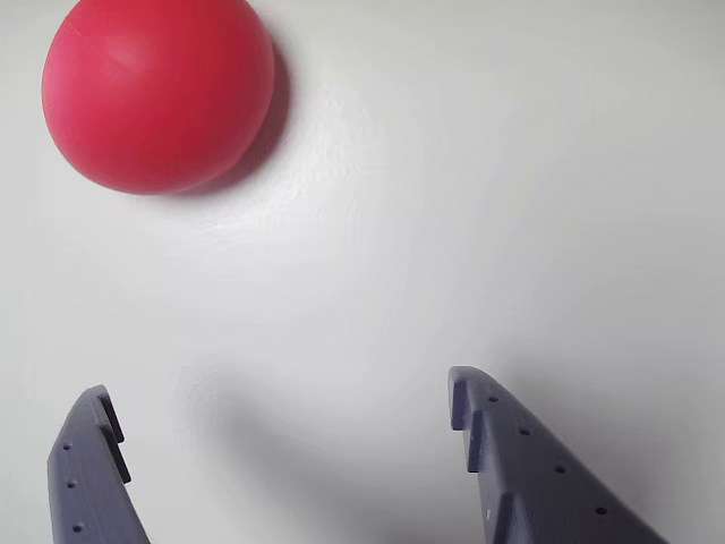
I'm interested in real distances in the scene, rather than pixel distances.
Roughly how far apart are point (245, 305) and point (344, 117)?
2.38 inches

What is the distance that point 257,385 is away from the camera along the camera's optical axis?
17.3 centimetres

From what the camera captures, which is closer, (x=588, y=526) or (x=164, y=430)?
(x=588, y=526)

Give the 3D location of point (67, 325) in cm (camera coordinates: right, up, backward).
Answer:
(-10.9, -1.9, -17.1)

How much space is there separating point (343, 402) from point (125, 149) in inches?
3.73

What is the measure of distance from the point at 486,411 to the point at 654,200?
96 millimetres

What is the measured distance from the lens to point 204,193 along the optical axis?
171 millimetres

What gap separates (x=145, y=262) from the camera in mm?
171

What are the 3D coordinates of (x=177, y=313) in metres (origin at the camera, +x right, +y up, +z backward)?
(-0.068, -0.013, -0.172)

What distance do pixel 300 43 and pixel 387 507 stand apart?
141mm

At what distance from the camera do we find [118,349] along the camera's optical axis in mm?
172

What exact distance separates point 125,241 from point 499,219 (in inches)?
4.39

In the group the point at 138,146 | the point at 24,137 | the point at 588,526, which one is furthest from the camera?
the point at 24,137

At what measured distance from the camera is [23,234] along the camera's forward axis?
17.0 centimetres

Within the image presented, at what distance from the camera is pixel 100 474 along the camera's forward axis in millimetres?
91

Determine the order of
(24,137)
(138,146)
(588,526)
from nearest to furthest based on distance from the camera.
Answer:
(588,526) < (138,146) < (24,137)

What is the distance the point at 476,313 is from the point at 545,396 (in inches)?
1.29

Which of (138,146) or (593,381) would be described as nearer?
(138,146)

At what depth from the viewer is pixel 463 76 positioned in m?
0.173

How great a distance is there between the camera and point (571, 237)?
0.575 feet

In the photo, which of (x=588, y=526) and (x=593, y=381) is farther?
(x=593, y=381)

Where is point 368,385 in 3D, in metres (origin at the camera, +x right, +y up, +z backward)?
(-0.011, -0.033, -0.174)

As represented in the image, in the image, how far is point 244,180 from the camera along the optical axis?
0.172 m
